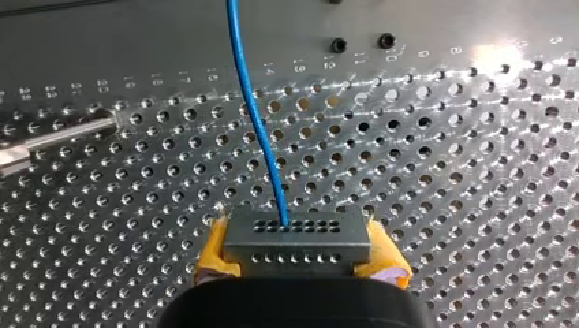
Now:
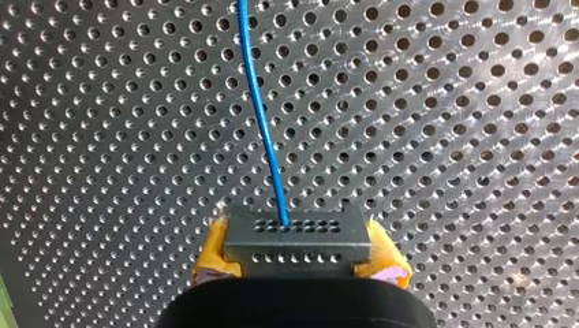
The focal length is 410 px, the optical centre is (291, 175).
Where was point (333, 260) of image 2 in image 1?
moved
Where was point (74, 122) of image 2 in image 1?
out of view
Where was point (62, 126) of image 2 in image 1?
out of view
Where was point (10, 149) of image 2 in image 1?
out of view
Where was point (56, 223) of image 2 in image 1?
out of view
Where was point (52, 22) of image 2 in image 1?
out of view
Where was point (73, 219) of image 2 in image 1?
out of view
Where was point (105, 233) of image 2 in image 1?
out of view
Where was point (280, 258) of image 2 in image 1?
moved
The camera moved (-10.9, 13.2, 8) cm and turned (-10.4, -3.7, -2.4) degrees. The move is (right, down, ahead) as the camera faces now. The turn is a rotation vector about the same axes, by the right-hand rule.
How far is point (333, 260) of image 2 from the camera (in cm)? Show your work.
Same point in image 1: it moved, so can't triangulate
Estimated depth ≈ 11.5 cm
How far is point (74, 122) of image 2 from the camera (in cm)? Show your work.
Same point in image 1: out of view, so can't triangulate
Estimated depth ≈ 33.9 cm
